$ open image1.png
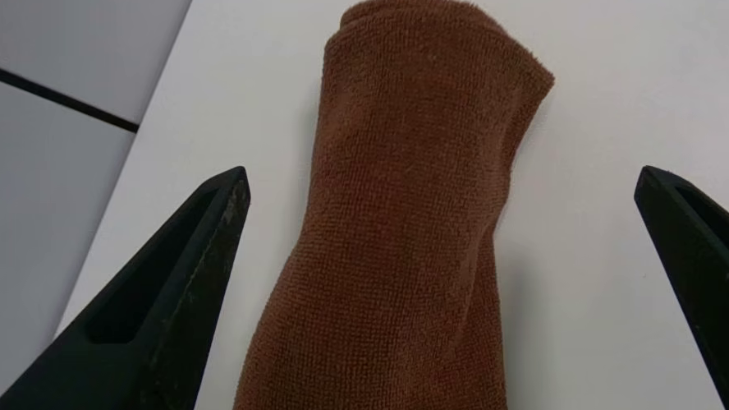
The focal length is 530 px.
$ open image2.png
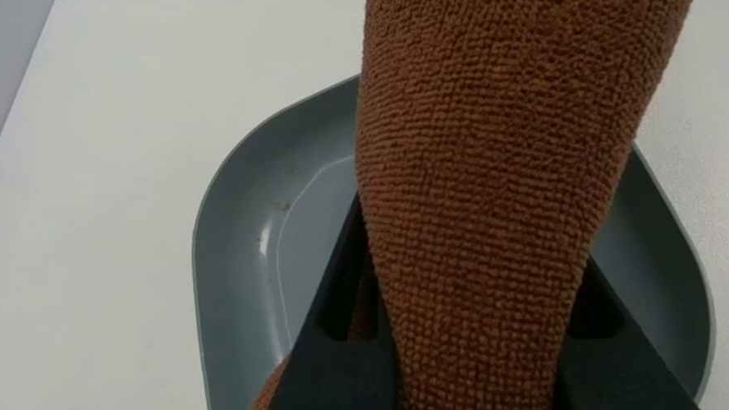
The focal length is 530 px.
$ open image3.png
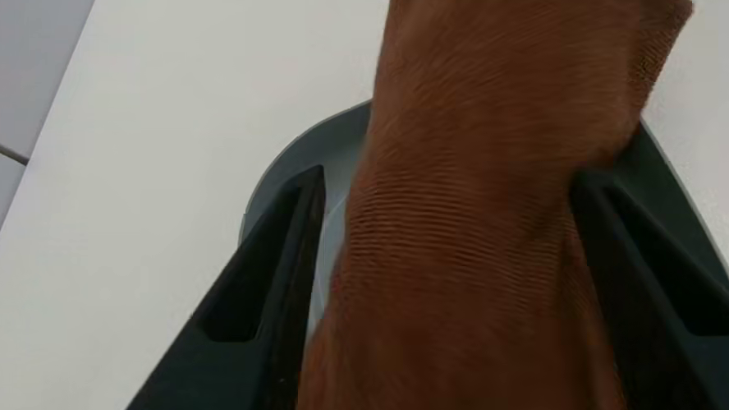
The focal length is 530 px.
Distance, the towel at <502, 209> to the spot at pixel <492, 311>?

Approx. 23 mm

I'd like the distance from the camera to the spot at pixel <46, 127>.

Approx. 288 mm

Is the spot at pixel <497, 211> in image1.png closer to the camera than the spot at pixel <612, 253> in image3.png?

No

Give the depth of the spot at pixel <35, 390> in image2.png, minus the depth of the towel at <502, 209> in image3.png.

86 mm

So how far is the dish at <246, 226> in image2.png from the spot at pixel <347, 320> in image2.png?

Approx. 109 mm

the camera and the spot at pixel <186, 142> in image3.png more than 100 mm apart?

Yes

